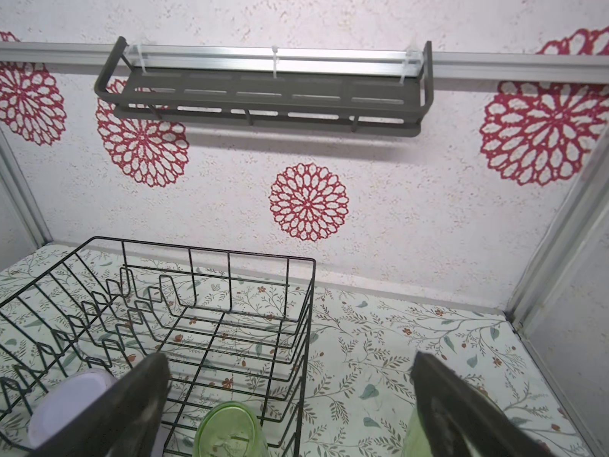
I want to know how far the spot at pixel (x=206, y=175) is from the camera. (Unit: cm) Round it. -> 55 centimetres
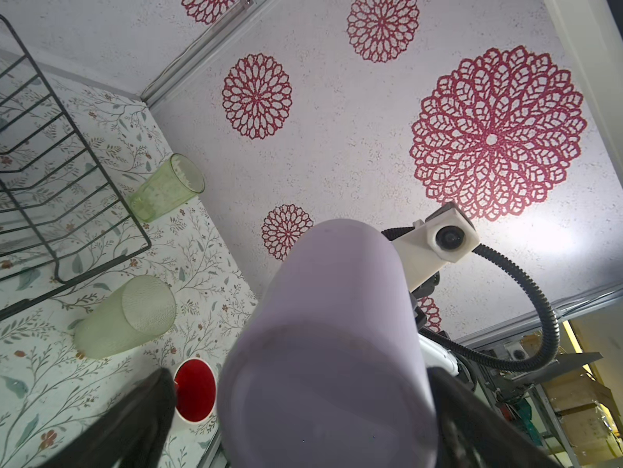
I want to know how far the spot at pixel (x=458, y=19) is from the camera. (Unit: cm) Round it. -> 61 centimetres
